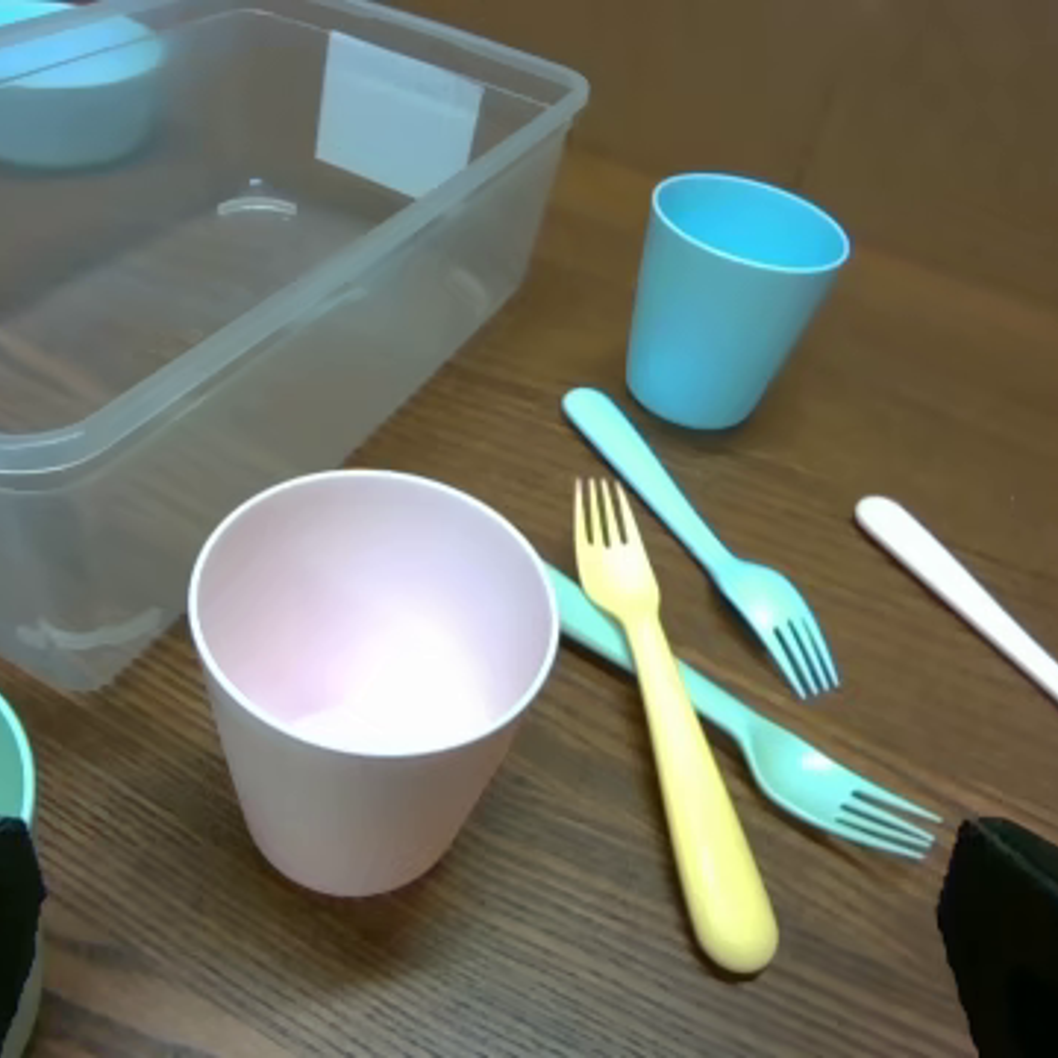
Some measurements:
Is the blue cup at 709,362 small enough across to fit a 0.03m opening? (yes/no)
No.
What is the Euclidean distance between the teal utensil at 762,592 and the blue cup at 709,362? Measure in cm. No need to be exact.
About 10cm apart.
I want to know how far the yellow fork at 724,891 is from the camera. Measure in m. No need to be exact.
Somewhere near 0.24m.
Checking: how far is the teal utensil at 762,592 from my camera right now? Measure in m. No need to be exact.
0.32m from the camera.
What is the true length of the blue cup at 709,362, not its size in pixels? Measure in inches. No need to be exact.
Roughly 4in at its longest.
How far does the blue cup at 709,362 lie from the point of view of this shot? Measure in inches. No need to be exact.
About 14in from the camera.
